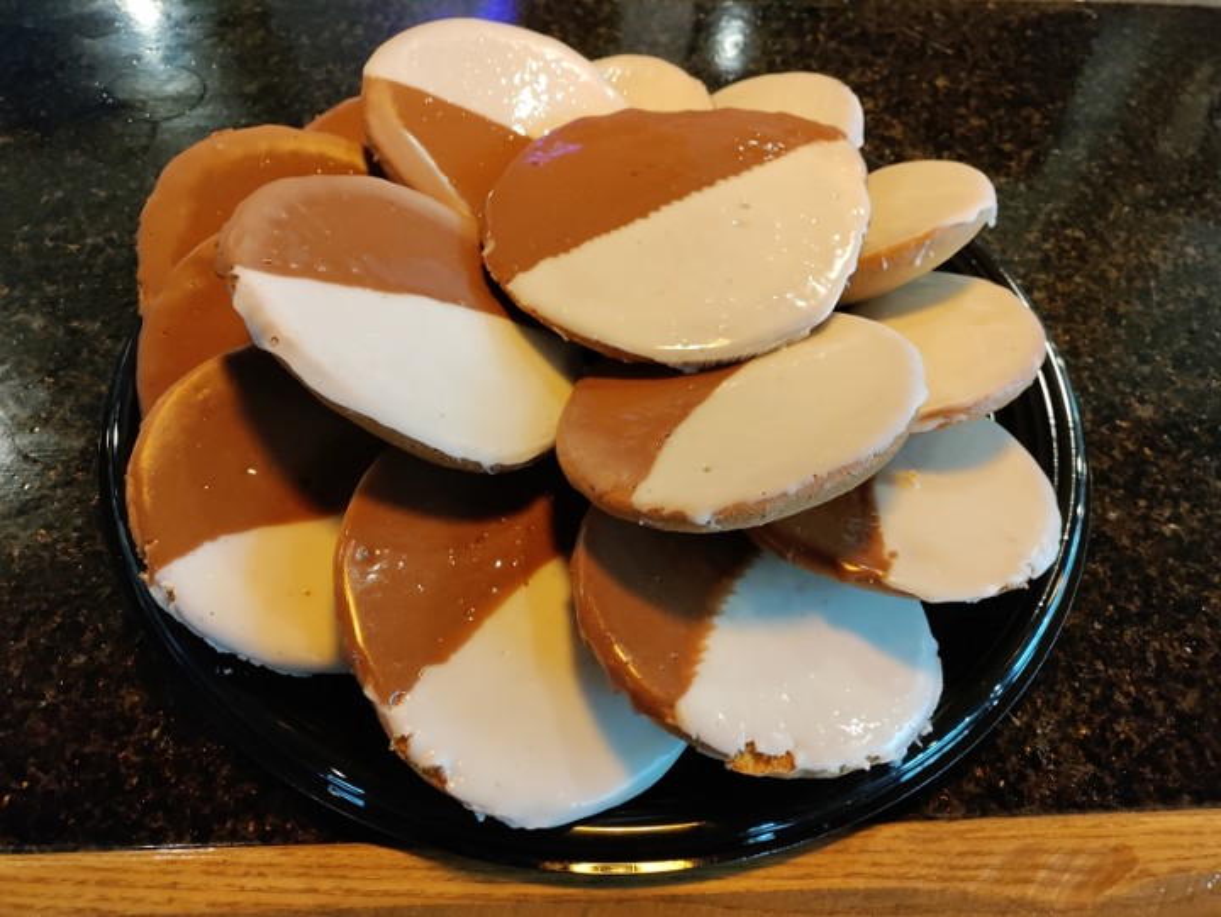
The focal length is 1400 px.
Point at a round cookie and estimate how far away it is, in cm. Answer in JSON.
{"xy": [680, 231], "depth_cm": 39.7}
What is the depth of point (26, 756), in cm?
40.6
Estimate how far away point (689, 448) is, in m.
0.357
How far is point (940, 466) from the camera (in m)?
0.400
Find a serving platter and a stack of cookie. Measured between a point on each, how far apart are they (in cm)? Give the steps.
Serving platter: pixel (696, 787), depth ≈ 38.2 cm
Stack of cookie: pixel (582, 419), depth ≈ 37.2 cm
Gap across the image ≈ 10.5 cm
Depth gap = 38.2 − 37.2 = 1.0 cm
Distance = √(gap across the image² + depth gap²) = √(10.5² + 1.0²) = 10.5 cm
